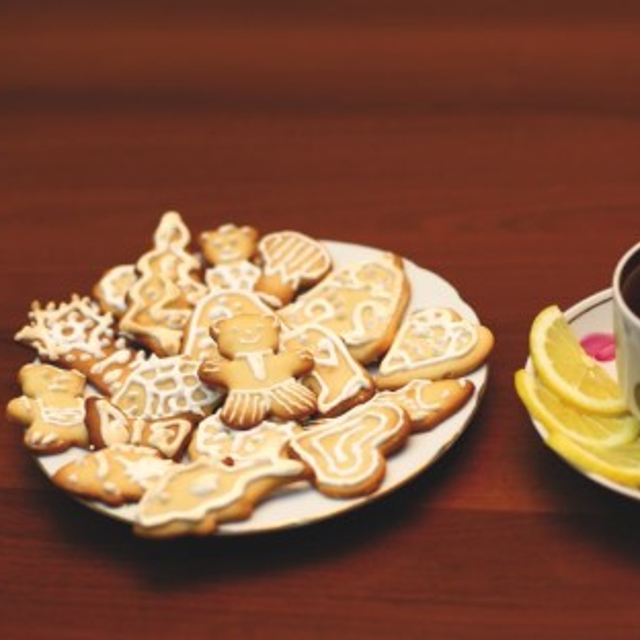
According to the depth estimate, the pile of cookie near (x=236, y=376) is 0.718 metres from the camera.
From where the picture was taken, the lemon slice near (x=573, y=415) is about 0.708 metres away.
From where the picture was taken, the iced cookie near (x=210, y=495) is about 0.669 metres away.
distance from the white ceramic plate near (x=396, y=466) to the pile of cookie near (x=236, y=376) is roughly 0.075 metres
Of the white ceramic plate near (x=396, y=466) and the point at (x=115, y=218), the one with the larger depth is the point at (x=115, y=218).
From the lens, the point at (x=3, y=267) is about 0.862 metres away.
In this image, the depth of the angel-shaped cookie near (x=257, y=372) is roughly 0.720 metres.
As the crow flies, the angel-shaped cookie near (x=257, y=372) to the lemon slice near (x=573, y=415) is 0.121 metres.
